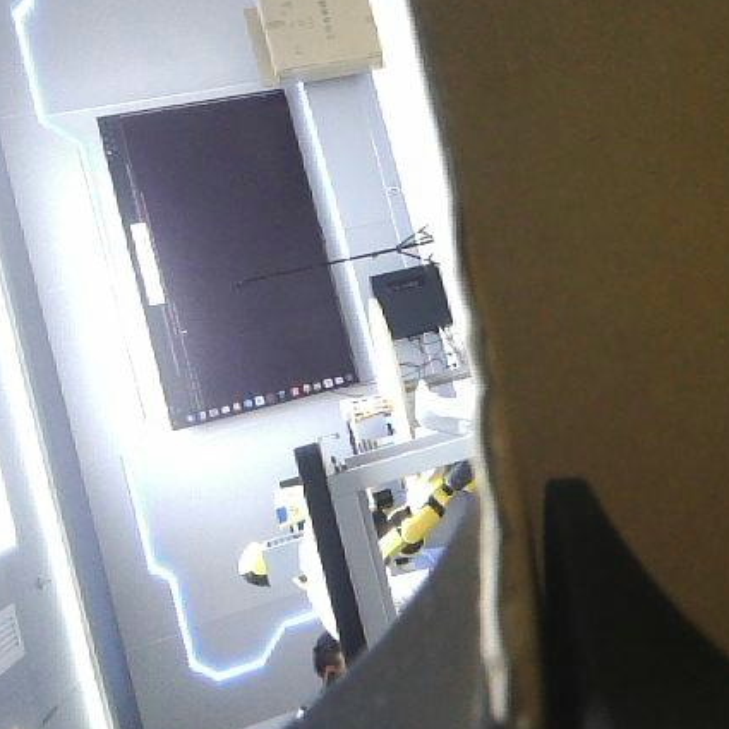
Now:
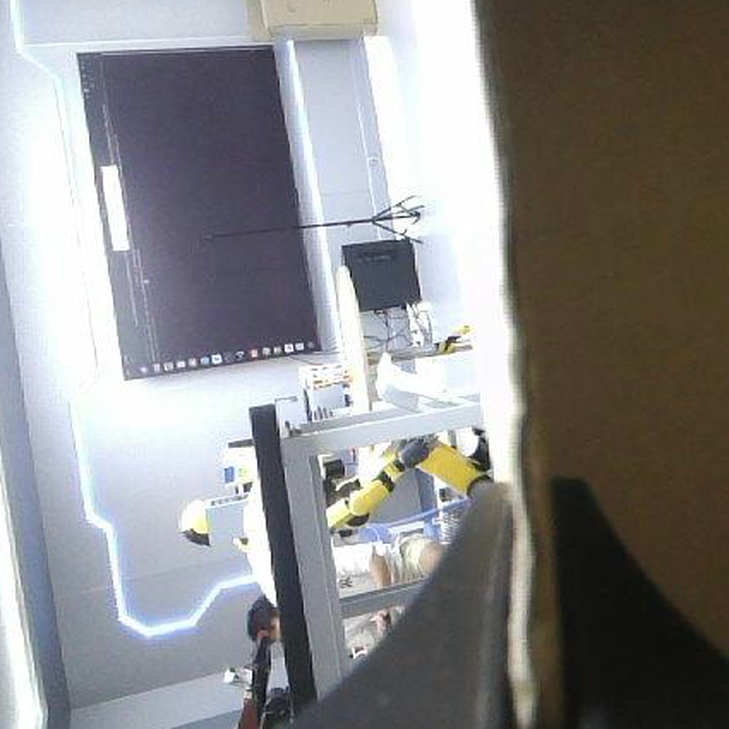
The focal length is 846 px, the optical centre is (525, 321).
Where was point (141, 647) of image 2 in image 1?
[213, 692]
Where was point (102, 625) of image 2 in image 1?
[172, 673]
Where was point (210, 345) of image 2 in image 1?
[252, 388]
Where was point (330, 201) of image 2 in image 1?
[353, 235]
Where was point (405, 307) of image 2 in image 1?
[438, 331]
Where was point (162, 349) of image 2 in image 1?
[206, 396]
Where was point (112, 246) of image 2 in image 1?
[148, 301]
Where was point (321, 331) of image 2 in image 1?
[358, 364]
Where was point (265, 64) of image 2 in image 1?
[278, 108]
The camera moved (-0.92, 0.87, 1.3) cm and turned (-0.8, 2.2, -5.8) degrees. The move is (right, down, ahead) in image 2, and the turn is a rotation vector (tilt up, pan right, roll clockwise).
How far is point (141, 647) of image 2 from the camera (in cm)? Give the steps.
Same point in image 1: (213, 692)
Lens distortion: small
Without the rotation = (213, 692) rotated by (0.8, -2.2, 5.8) degrees = (142, 648)
Disparity in x = 142 - 141 = 1 px, too small to triangulate
Depth by eye: about 553.0 cm
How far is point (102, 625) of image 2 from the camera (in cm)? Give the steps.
Same point in image 1: (172, 673)
Lens distortion: small
Without the rotation = (172, 673) rotated by (0.8, -2.2, 5.8) degrees = (101, 626)
Disparity in x = 101 - 102 = -1 px, too small to triangulate
Depth by eye: about 546.8 cm
